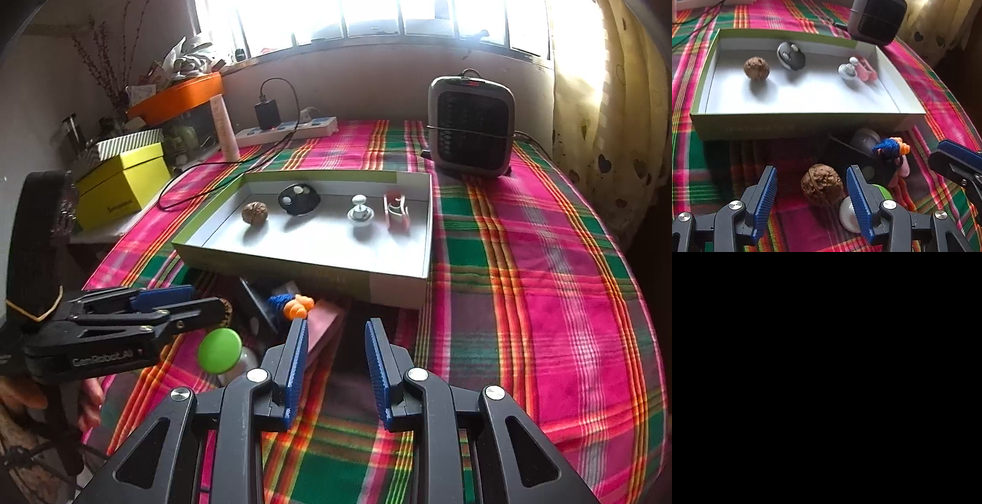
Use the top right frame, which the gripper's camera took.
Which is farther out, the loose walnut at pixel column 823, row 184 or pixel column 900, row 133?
My answer is pixel column 900, row 133.
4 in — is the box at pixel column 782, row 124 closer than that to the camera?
no
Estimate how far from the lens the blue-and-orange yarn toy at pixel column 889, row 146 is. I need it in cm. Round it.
Its depth is about 14 cm.
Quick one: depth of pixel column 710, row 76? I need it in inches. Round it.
About 6 in from the camera.
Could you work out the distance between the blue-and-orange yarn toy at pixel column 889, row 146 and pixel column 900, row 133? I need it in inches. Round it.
Around 3 in, point to point.
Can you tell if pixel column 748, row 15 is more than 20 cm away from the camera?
yes
